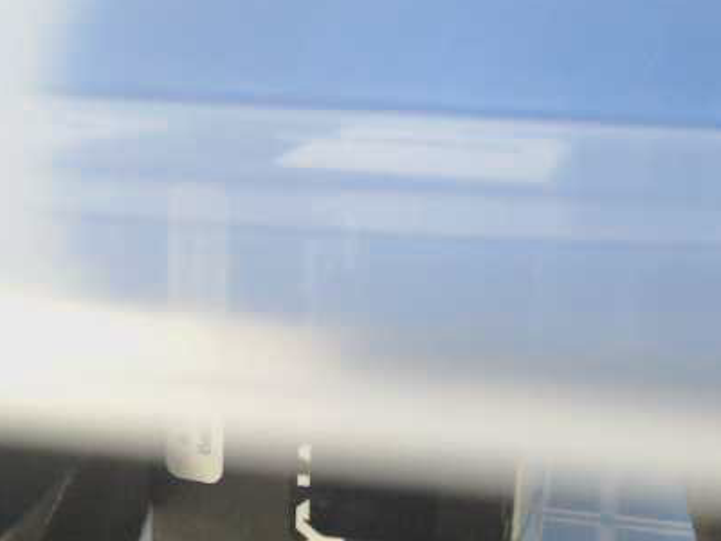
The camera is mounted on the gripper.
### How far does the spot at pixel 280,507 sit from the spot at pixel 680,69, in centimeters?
8.8 cm.

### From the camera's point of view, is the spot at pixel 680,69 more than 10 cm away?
Yep.

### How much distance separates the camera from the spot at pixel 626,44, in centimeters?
17.6 cm.

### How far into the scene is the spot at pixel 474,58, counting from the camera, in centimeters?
18.1 cm.

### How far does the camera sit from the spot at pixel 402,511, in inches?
5.5 in.

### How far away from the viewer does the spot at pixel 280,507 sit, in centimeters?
14.2 cm.

